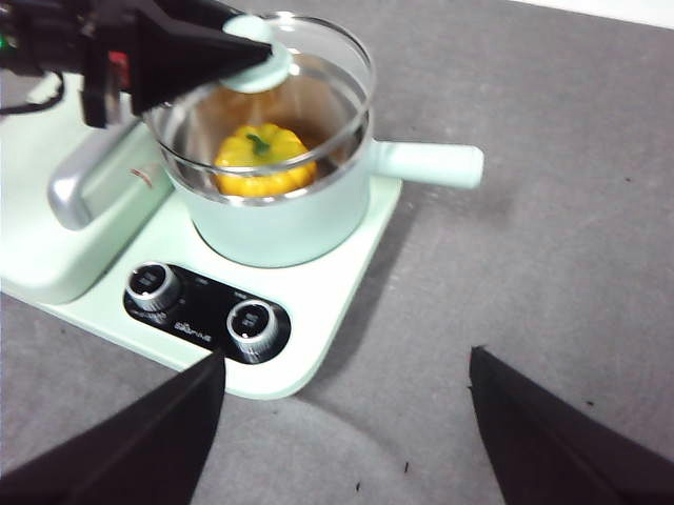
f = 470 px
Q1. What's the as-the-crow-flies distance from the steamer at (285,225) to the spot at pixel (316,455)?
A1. roughly 0.169 m

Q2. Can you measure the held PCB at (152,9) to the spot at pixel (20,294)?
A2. I don't see the held PCB anywhere in the frame.

